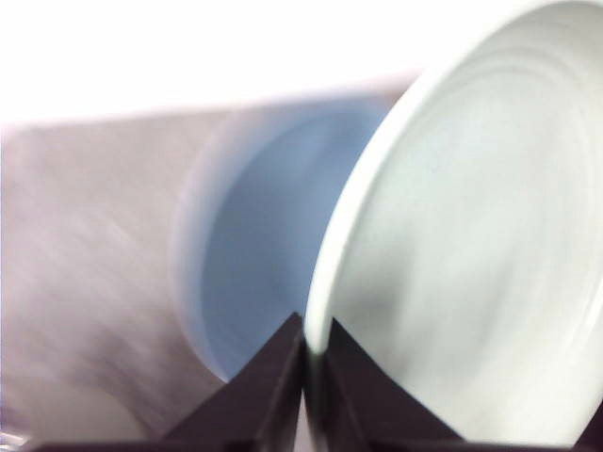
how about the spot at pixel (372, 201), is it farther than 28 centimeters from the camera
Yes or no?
No.
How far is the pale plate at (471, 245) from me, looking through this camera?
Roughly 17.5 centimeters.
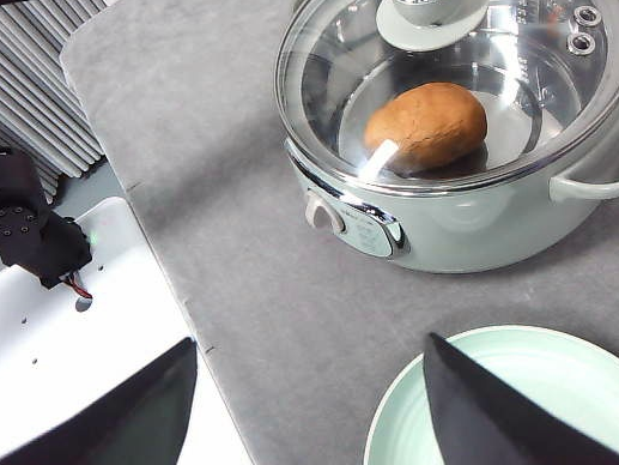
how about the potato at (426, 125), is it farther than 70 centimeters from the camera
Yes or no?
No.
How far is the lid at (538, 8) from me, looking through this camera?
Roughly 39.3 centimeters.
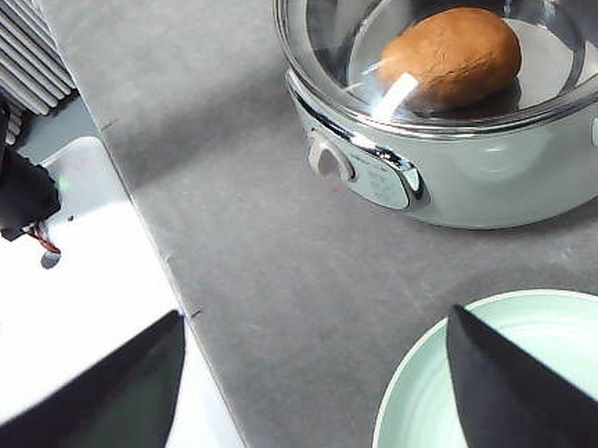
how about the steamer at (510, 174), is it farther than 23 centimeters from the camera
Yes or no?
Yes.
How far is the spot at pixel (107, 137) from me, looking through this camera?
Roughly 58.8 centimeters.
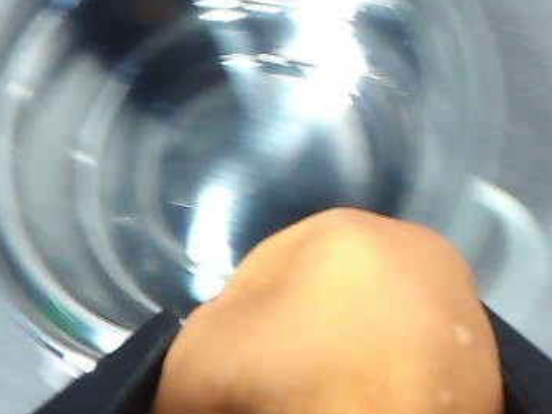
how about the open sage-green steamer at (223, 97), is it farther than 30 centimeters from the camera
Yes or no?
Yes.
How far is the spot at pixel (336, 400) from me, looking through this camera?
Roughly 8.2 centimeters.
